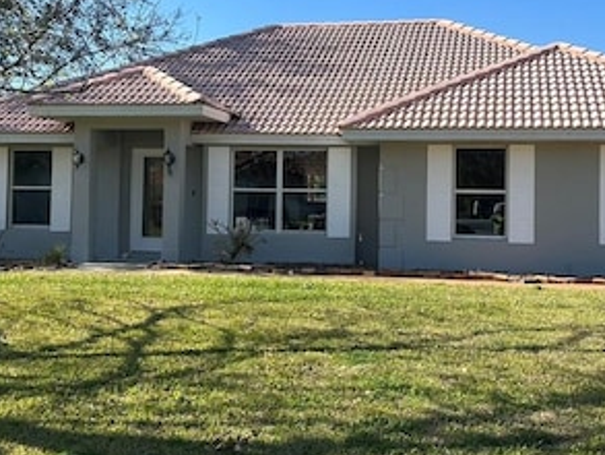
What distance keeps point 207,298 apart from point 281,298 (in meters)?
0.95

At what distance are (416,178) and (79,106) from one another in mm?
6536

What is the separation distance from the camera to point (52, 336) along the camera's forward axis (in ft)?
28.3

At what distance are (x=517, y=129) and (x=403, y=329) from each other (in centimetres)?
708

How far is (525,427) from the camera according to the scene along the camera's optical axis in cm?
550

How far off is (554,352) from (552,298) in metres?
3.81

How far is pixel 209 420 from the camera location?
5663mm

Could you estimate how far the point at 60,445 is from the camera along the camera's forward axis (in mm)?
5189

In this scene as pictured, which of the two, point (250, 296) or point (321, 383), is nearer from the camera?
point (321, 383)

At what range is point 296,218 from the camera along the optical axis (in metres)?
17.4

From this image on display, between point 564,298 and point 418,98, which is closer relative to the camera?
point 564,298

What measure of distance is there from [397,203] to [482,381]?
961 centimetres

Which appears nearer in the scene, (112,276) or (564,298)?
(564,298)

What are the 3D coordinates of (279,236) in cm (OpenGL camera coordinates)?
(-45, -17, -1734)

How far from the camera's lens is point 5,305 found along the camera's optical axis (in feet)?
34.8

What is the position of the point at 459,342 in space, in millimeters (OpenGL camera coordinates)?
(1482, -1072, -8219)

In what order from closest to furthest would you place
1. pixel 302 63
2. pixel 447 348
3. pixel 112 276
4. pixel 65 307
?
pixel 447 348, pixel 65 307, pixel 112 276, pixel 302 63

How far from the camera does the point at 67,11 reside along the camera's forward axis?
37.5 ft

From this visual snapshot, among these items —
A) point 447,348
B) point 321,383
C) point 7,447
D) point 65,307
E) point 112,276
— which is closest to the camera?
point 7,447

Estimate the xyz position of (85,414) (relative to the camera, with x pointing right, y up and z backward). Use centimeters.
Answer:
(-144, -123, -582)

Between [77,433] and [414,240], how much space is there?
11240 millimetres

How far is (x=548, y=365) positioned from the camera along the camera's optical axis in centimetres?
726

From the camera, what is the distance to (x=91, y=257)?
17470mm
